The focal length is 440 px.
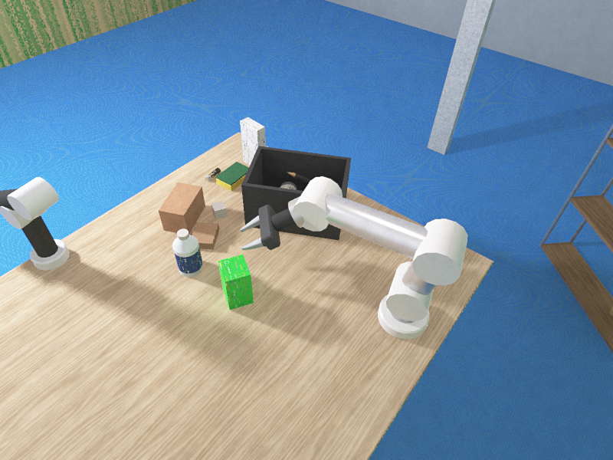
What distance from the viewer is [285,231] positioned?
1386mm

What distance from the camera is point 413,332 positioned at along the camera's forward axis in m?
1.113

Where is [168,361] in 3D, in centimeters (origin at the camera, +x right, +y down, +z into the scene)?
(-33.6, 31.9, 107.2)

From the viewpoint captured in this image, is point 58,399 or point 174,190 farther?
point 174,190

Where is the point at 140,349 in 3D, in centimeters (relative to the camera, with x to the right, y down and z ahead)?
(-41.0, 29.7, 109.1)

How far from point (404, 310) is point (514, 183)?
6.102 feet

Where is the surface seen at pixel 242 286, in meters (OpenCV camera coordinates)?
(-0.164, 0.144, 1.129)

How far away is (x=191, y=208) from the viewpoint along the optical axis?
135.1 cm

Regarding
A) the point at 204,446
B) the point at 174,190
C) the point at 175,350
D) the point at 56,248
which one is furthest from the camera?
the point at 174,190

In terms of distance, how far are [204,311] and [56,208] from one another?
62.17 inches

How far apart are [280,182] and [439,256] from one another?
2.365 ft

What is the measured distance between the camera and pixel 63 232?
7.197 ft

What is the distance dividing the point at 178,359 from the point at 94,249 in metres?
0.475

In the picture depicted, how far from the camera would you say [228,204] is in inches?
57.86

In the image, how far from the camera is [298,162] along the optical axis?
142.1cm

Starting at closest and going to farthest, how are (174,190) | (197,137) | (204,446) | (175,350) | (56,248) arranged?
(204,446), (175,350), (56,248), (174,190), (197,137)

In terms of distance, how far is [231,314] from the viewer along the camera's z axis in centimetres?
117.0

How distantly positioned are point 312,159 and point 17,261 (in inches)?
61.49

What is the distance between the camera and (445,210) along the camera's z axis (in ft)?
7.866

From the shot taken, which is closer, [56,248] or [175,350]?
[175,350]

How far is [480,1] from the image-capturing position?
7.026 ft

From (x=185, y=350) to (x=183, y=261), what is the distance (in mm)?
244
